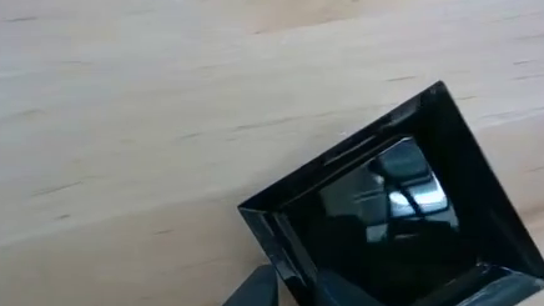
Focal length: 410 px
Prompt: Does the glossy black mini plate @ (392, 215) appear on the left or right relative to the tool tip?
Response: It's right for the glossy black mini plate @ (392, 215).

Prompt: Identify whether the end effector should move up or down in the wrist image to point at the glossy black mini plate @ (392, 215).
Response: The answer is up.

